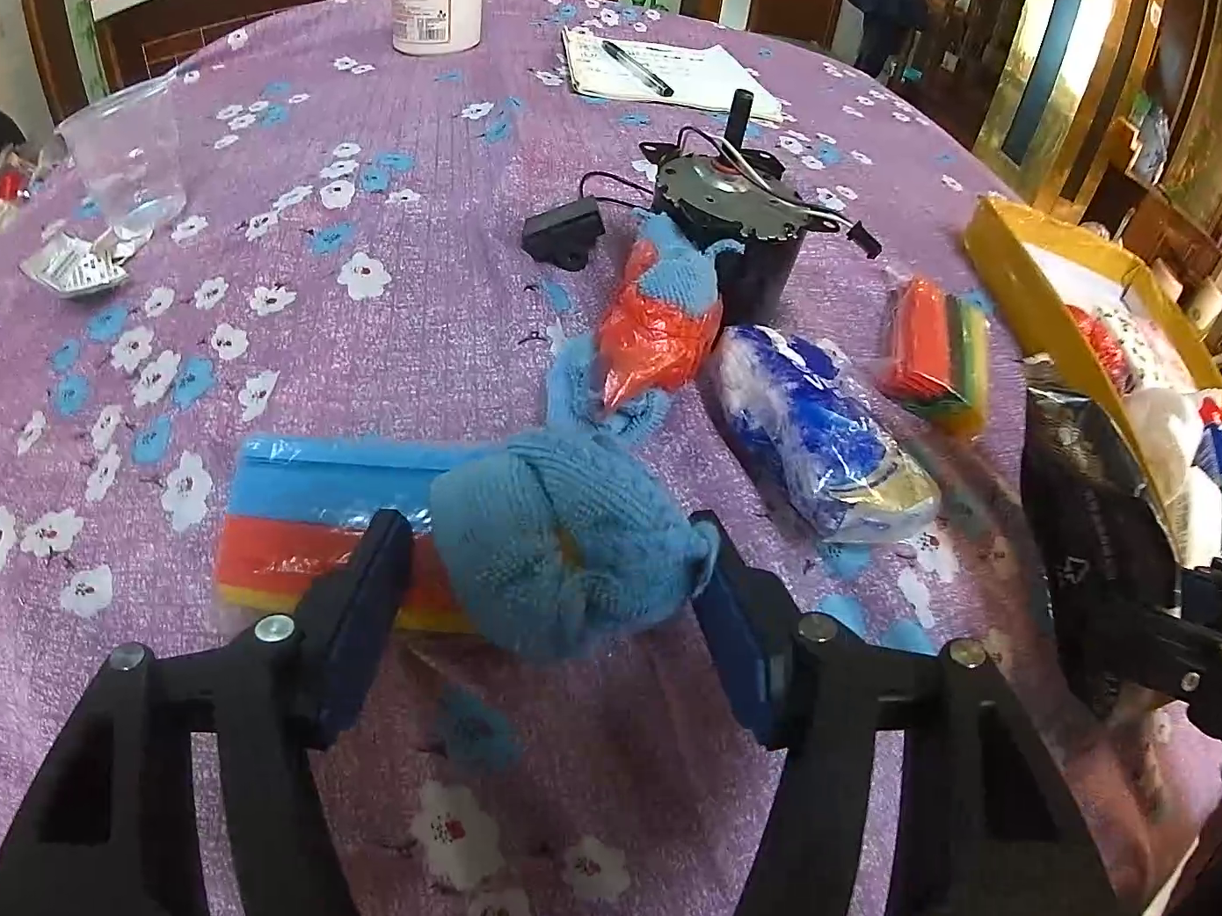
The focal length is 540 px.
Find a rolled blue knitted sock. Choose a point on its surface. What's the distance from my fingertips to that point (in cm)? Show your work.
Where the fingertips would meet: at (545, 519), depth ≈ 13.1 cm
Rolled blue knitted sock: at (562, 556), depth ≈ 9.5 cm
Forward = object depth - fingertip depth = 9.5 - 13.1 = -3.6 cm
Right of the fingertips ≈ 0.3 cm
Down from the fingertips ≈ -0.2 cm
Straight-line distance = √(forward² + right² + down²) = √((-3.6)² + 0.3² + (-0.2)²) = 3.6 cm
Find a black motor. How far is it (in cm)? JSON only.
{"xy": [733, 209], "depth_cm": 16.5}
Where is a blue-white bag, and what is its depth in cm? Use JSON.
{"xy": [821, 447], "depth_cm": 12.9}
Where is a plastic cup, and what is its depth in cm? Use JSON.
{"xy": [127, 165], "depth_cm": 21.1}
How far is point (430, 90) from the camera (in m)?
0.36
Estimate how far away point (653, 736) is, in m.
0.11
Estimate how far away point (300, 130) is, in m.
0.31
